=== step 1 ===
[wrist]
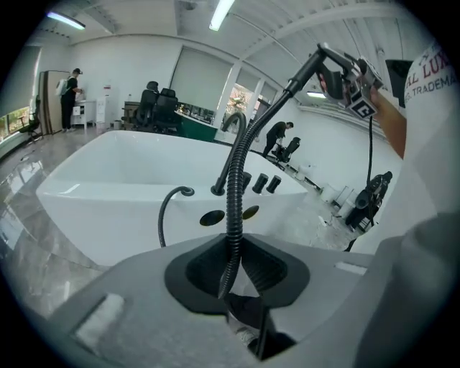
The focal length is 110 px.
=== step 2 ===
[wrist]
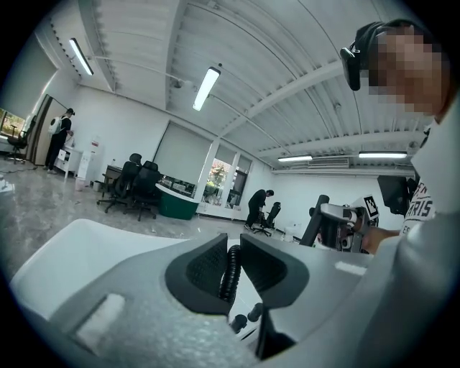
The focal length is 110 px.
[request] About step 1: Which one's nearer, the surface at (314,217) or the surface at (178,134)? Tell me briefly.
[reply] The surface at (314,217), I think.
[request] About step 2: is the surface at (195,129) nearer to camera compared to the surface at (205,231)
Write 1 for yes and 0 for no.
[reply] 0
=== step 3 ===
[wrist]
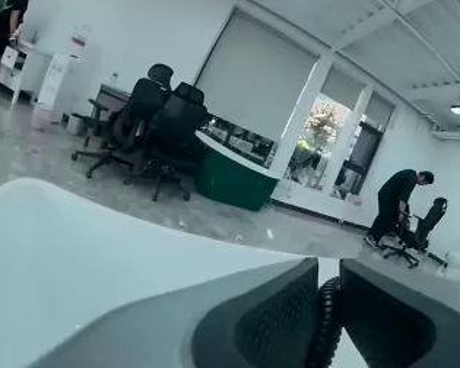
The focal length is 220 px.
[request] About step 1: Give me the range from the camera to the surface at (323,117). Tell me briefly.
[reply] About 2.84 m from the camera.
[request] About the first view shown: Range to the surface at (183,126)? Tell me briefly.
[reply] Approximately 2.37 m.
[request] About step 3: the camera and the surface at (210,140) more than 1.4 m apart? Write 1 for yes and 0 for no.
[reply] 1
